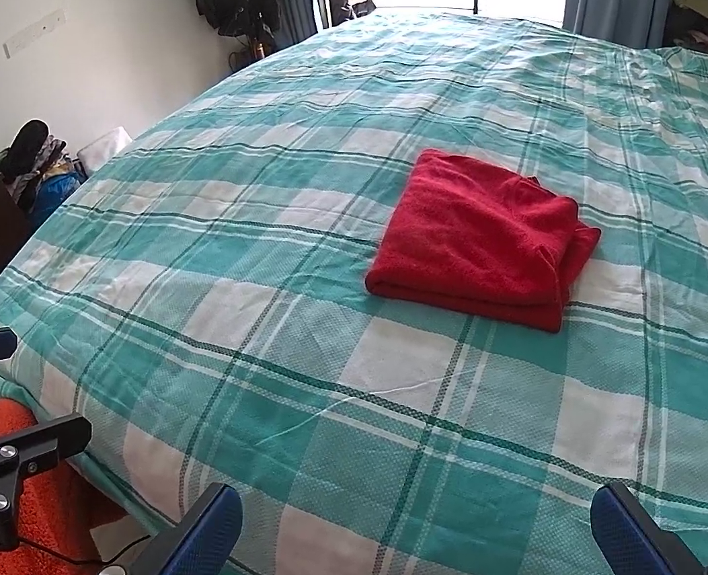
Can you estimate how far pixel column 349, row 558 is from pixel column 562, row 236, in inches? Number only. 13.8
In terms of distance to the camera, which is greater: pixel column 594, row 34 or pixel column 562, row 236? pixel column 594, row 34
Give me the depth of pixel column 442, row 251. Give it in inches. Number only. 14.5
What distance is there between pixel column 270, row 365 and pixel column 292, row 95, in inches? Number only. 25.7
Would you say pixel column 292, row 95 or pixel column 573, row 548 is farther from the camera? pixel column 292, row 95
How far is pixel column 270, row 365 from me, looking through this camera, in inches? Number only. 13.1
camera to pixel column 349, row 558 distance pls
Give it in inches. Number only. 9.3
